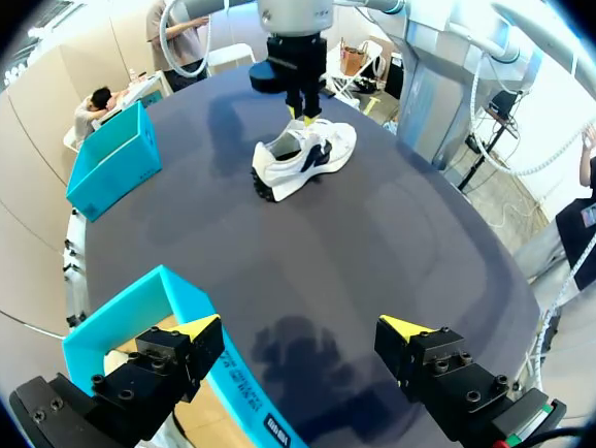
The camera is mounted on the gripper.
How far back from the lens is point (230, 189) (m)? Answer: ~0.481 meters
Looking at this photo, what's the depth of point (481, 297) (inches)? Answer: ~12.9 inches
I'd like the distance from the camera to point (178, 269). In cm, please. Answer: ~38.2 centimeters
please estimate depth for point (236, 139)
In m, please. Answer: ~0.580 meters
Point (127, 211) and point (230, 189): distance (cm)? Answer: ~31.8 centimeters
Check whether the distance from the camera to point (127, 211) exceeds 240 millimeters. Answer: yes
